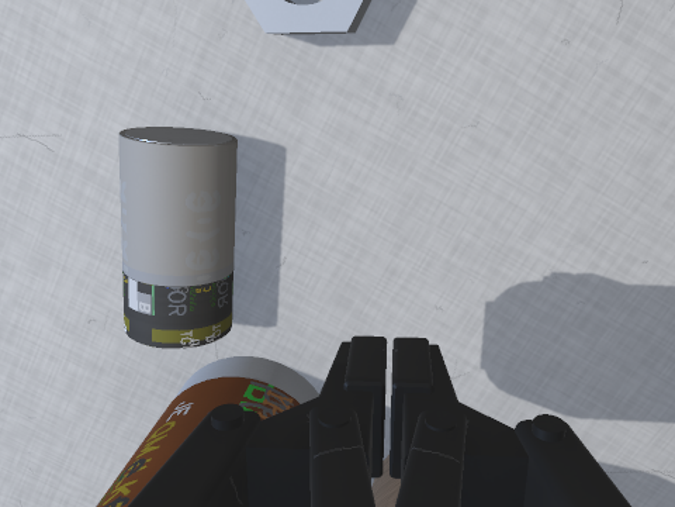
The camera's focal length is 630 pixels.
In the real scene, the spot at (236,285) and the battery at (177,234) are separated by 1.7 inches, point to point.
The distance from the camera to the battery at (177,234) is 7.1 inches.
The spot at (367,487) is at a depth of 2.9 inches.
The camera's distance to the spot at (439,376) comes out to 4.1 inches.
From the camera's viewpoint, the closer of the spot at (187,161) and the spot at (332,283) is the spot at (187,161).
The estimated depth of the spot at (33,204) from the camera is 8.6 inches.
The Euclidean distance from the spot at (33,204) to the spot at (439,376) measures 6.6 inches.
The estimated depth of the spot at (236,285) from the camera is 8.6 inches.
